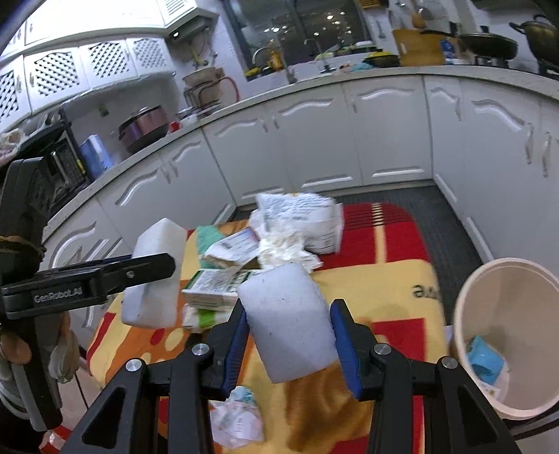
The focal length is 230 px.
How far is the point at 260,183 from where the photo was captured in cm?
156.4

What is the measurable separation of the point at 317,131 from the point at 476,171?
881 mm

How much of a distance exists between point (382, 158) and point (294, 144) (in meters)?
0.536

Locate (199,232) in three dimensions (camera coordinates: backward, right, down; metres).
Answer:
(-0.375, -0.135, 0.008)

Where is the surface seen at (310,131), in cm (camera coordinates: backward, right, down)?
(-125.9, 17.8, -56.3)

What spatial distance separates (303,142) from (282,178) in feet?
0.959

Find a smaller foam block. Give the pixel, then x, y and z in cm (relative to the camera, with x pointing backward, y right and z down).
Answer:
(290, 318), at (-9.8, 0.5, 4.1)

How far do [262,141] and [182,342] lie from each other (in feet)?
4.281

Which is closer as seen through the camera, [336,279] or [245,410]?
[245,410]

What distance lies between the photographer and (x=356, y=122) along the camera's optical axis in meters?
1.158

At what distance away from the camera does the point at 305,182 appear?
1.484m

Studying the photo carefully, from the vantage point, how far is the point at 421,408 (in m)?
0.115

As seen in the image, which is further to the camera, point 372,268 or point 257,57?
point 257,57

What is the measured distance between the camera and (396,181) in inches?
51.19

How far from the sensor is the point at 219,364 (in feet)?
0.216

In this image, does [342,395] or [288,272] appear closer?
[288,272]

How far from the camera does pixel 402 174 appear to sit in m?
1.259

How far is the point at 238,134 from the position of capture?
1367 mm
